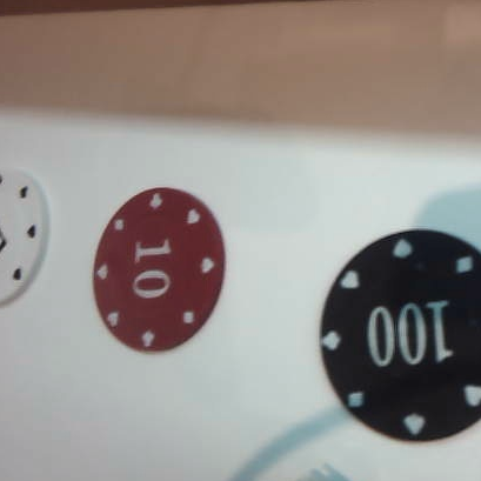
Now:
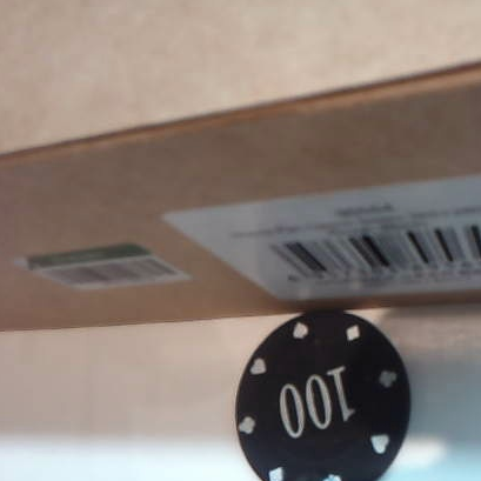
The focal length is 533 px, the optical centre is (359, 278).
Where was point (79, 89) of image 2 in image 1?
out of view
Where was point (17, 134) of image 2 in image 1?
out of view
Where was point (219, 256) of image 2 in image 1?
out of view
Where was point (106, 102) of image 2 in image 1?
out of view
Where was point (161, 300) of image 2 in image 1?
out of view
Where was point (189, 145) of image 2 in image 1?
out of view
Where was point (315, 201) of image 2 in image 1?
out of view
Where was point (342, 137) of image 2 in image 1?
out of view
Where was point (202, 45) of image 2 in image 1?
out of view
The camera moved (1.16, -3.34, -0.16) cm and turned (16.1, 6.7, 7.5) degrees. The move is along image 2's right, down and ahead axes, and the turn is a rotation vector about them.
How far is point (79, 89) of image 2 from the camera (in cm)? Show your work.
Same point in image 1: out of view, so can't triangulate
Depth by eye: about 6.6 cm
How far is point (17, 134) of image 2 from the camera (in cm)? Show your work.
Same point in image 1: out of view, so can't triangulate
Depth by eye: about 6.7 cm
